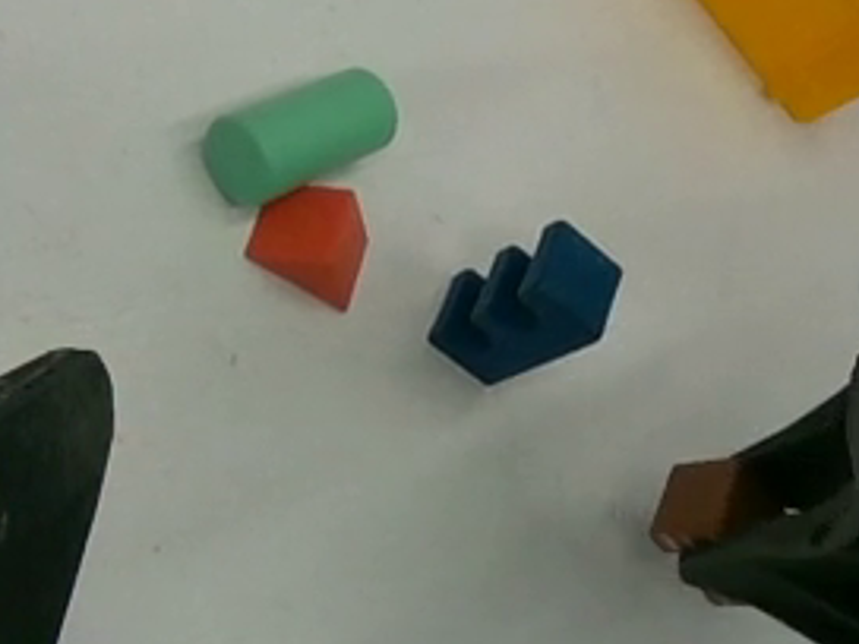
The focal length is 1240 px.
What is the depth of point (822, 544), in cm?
37.9
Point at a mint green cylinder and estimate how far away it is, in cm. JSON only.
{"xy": [301, 137], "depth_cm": 38.1}
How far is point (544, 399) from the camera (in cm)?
45.3
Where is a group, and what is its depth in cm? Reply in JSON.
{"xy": [532, 314], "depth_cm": 39.8}
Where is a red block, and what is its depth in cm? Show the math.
Location: (311, 241)
Endpoints: (263, 210), (362, 259)
Size in the image = sqrt((362 - 263)**2 + (259 - 210)**2) = 110 px
Physical size ~ 3.5 cm
Distance from the camera = focal length * physical size / size in the image = 1240 * 3.5 / 110 = 39.5 cm
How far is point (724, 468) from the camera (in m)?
0.427
